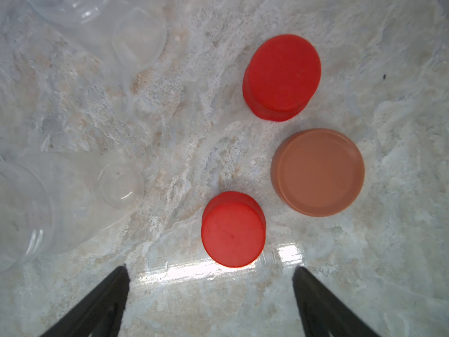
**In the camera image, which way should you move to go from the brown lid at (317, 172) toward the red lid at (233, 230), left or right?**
Left

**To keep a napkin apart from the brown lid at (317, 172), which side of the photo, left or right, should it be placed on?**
Left

